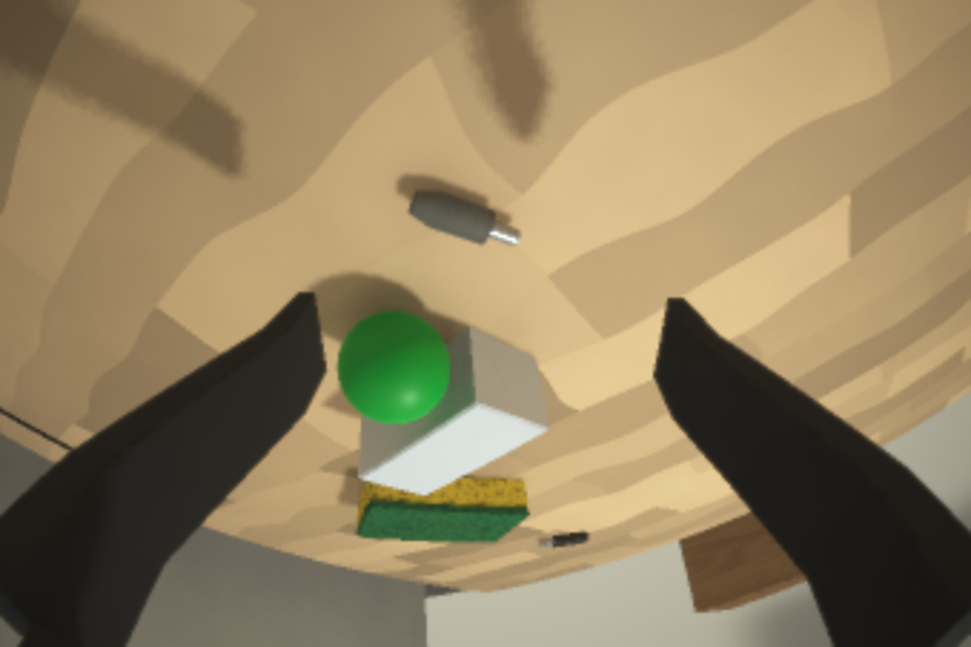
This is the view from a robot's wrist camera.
lateral/vertical alignment correction for the ball
1: 0.030 m to the left / 0.032 m up
2: 0.030 m to the right / 0.032 m up
3: 0.030 m to the left / 0.032 m down
4: 0.030 m to the right / 0.032 m down
3
Check the distance from my fingertips to the sponge at pixel (445,511).
1: 0.204 m
2: 0.301 m
3: 0.094 m
4: 0.139 m
1
Does the spot at (221,138) lie on the left-hand or right-hand side of the gripper?
1: left
2: right
1
left shift needed to align gripper with the spot at (204,104)?
1: Yes
2: No
1
Figure out the three-component gripper-frame offset to the plug.
0.009 m to the left / 0.014 m up / 0.041 m forward
